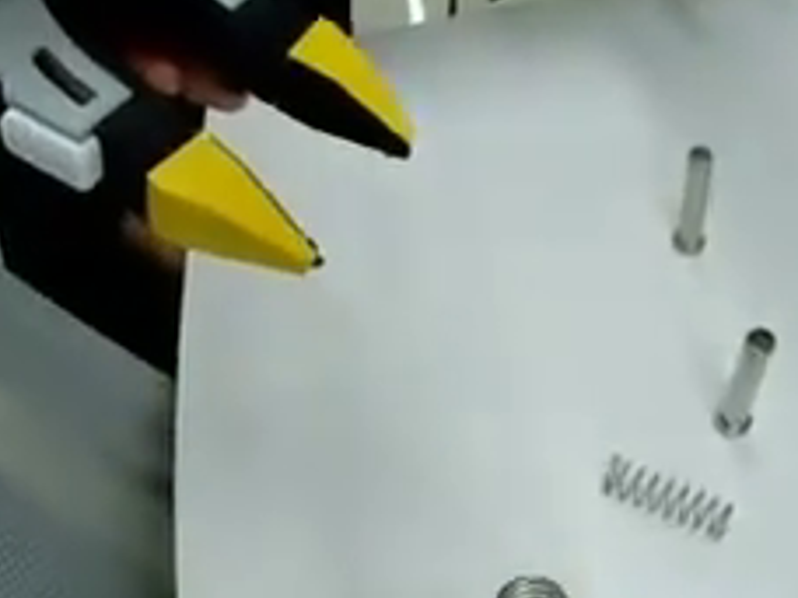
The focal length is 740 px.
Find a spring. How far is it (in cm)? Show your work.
Position in the image: (663, 494)
Edges: (606, 473), (729, 523)
Span in pixels = √((729 − 606)² + (523 − 473)²) = 133 px
Real span ≈ 5.3 cm
Depth = focal length × real span / span in pixels = 740 × 5.3 / 133 = 29.5 cm
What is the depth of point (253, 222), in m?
0.179
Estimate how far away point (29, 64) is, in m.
0.162
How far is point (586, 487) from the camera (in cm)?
28.5
